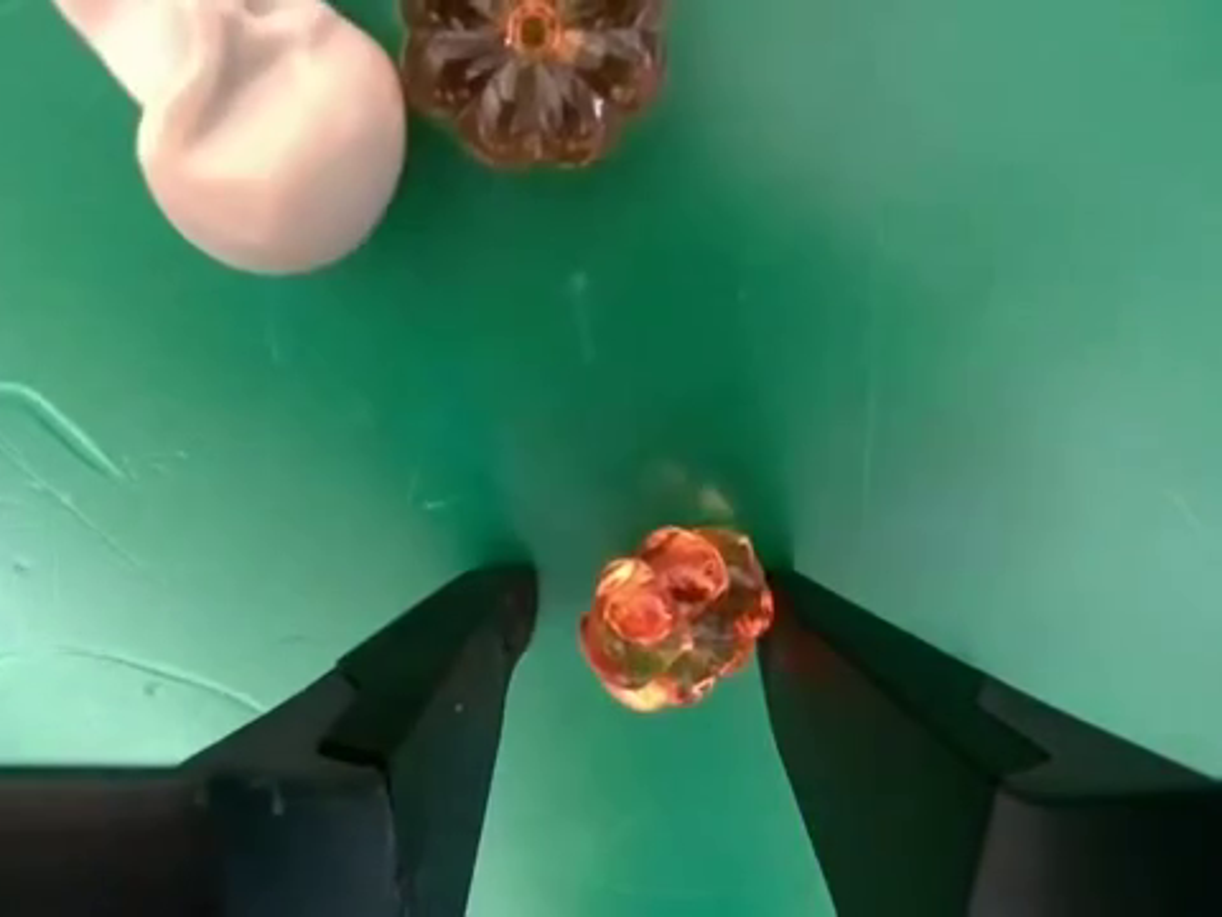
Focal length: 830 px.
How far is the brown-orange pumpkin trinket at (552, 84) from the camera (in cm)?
7.5
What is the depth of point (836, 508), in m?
0.10
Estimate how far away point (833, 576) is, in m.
0.10
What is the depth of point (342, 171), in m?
0.07
